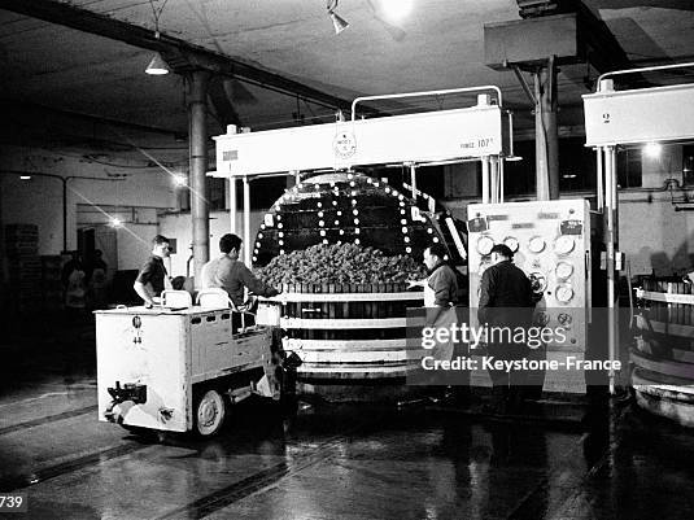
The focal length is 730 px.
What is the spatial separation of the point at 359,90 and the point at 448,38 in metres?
4.47

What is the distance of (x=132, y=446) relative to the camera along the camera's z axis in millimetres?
6981

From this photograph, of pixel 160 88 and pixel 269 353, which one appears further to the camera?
pixel 160 88

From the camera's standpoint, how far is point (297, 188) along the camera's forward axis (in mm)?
10146

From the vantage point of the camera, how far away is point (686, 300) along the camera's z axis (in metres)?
7.49

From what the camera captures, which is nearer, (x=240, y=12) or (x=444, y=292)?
(x=444, y=292)

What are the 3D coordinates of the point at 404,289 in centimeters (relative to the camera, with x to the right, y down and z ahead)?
(70, 36, 886)

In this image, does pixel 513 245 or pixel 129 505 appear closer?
pixel 129 505

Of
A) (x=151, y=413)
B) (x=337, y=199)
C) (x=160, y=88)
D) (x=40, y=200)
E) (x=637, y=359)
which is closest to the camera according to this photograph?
(x=151, y=413)

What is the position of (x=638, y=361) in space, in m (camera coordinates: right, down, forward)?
(3.30, 1.14, 8.26)

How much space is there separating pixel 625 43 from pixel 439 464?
9.99m

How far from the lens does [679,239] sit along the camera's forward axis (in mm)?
16253

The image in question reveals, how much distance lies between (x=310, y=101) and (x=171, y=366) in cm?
1235

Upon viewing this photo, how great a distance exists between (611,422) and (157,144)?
63.8 ft

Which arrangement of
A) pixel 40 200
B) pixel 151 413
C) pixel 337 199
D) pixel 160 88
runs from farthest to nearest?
pixel 40 200
pixel 160 88
pixel 337 199
pixel 151 413

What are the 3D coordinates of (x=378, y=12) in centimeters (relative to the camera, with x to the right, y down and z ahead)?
(48, -383, 1121)

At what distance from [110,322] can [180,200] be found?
2046cm

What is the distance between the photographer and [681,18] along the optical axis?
39.1 feet

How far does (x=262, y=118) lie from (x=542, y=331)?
13.9 metres

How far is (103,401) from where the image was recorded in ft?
23.4

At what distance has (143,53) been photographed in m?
13.7

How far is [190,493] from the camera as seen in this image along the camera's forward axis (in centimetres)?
556

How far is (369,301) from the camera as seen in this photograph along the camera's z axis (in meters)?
8.79
